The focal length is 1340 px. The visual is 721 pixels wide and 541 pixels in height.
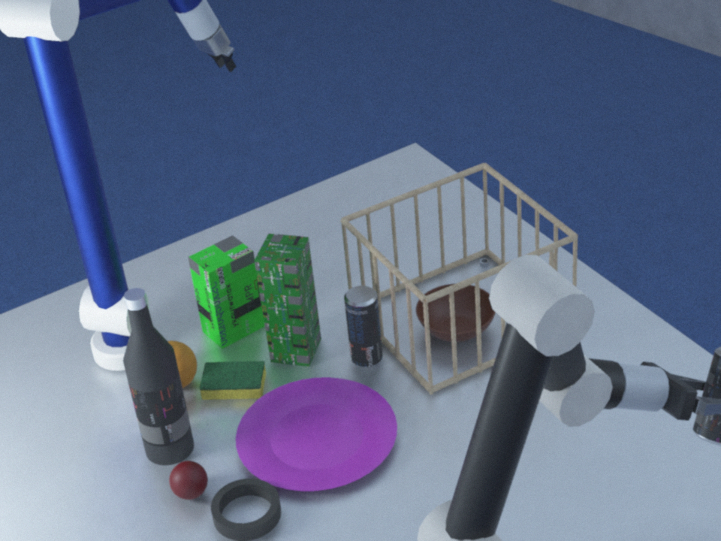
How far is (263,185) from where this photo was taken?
4.30 m

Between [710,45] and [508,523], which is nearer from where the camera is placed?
[508,523]

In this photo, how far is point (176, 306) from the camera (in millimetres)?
2354

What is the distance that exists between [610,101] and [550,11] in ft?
2.33

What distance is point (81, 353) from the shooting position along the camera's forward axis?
227.0 centimetres

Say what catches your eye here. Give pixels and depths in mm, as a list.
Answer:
- box (288, 299): 2116 mm
- can (363, 326): 2125 mm

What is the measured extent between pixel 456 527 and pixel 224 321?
719 mm

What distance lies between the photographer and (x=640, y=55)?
478.2cm

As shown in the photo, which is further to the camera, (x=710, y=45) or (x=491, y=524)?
(x=710, y=45)

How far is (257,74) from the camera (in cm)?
490.0

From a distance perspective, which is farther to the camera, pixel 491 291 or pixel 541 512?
pixel 541 512

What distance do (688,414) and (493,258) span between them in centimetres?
71.6

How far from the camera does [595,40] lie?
4.90 metres

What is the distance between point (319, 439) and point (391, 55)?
3072mm

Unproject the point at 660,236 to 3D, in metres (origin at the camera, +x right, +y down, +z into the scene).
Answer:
(0.875, -0.100, 3.908)

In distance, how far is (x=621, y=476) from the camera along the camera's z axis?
194.6 cm

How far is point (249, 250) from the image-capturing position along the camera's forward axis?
2.19 m

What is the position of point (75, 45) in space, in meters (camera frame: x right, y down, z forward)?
(-1.108, -0.874, 5.205)
